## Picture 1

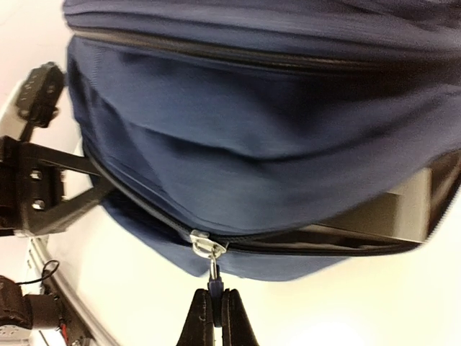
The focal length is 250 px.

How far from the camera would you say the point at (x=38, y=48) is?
Roughly 35.2 centimeters.
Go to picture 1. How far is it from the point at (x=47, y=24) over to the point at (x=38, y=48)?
Roughly 5.4 centimeters.
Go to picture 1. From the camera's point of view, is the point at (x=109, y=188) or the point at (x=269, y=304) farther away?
The point at (x=269, y=304).
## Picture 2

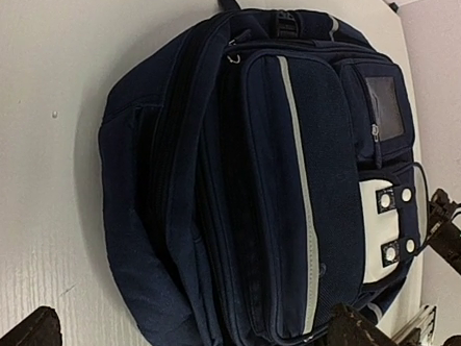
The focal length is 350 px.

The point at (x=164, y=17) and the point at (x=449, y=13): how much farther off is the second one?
Roughly 42.1 centimeters.
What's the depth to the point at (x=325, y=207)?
Roughly 29.0 centimeters.
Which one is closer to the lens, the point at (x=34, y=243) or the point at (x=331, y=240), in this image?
The point at (x=34, y=243).
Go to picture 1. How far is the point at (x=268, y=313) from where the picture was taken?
Roughly 18.4 centimeters.
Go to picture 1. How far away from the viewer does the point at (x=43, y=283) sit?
Roughly 35.8 centimeters.
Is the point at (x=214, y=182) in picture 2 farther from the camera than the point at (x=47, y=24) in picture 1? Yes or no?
No.
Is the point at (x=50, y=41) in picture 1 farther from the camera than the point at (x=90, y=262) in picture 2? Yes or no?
Yes.
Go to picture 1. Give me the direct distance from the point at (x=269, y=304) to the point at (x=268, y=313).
Roughly 0.7 centimeters.
